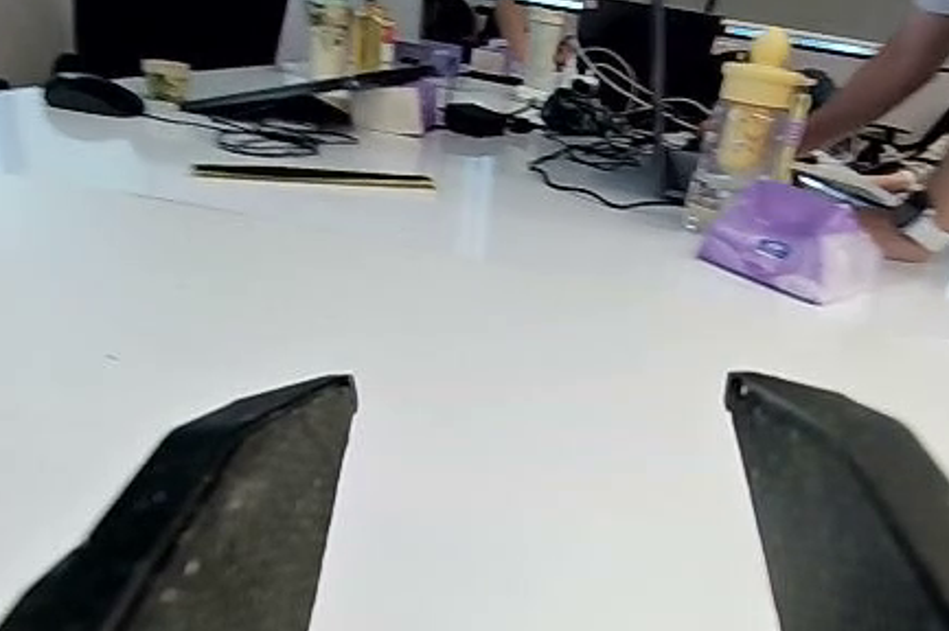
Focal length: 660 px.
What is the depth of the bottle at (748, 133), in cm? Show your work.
Actual size ≈ 7.5 cm
Opposite edges: (710, 122), (792, 146)
Apparent size = sqrt((792 - 710)^2 + (146 - 122)^2) = 85 px
Depth = focal length * actual size / apparent size = 660 * 7.5 / 85 = 58.2 cm
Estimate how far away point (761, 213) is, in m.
0.514
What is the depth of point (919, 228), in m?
0.644
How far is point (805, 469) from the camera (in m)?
0.075
